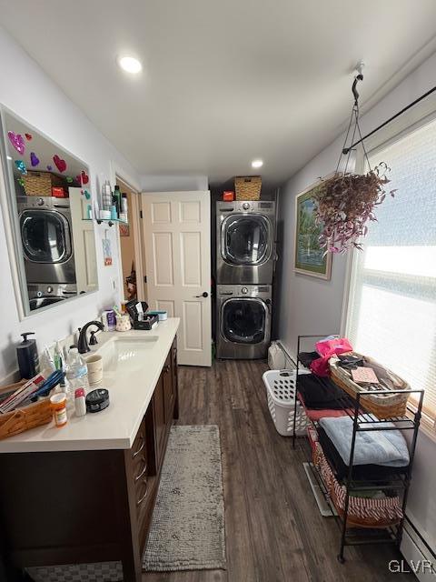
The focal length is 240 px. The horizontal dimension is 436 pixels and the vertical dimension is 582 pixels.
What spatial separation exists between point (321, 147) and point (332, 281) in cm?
120

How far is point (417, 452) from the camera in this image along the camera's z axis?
3.79ft

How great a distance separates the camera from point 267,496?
1.47 metres

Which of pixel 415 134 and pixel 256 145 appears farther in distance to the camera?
pixel 256 145

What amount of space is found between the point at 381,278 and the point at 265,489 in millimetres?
1500

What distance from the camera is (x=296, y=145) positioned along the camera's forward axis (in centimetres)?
206

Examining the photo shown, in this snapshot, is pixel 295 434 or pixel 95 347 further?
pixel 295 434

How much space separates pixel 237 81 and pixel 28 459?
6.35 ft

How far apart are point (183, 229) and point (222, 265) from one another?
0.67 m

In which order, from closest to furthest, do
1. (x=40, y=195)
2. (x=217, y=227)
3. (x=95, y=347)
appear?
(x=40, y=195)
(x=95, y=347)
(x=217, y=227)

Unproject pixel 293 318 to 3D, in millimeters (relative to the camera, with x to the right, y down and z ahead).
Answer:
(925, 338, 2900)

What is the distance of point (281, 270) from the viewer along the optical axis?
3.46 metres

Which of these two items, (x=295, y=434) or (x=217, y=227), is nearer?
(x=295, y=434)

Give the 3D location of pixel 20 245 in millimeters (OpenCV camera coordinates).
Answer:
(-866, -201, 1042)

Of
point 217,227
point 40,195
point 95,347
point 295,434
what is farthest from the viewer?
point 217,227

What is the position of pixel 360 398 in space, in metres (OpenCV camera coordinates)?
(0.68, 0.51, 1.14)

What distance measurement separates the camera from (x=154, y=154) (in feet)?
7.39

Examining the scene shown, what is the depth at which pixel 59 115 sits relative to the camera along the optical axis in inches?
52.0

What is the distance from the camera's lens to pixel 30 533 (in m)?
0.92

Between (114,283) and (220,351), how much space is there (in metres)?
1.78

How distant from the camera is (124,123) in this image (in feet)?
5.53

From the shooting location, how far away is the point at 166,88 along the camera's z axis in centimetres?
132

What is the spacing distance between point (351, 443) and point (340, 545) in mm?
629
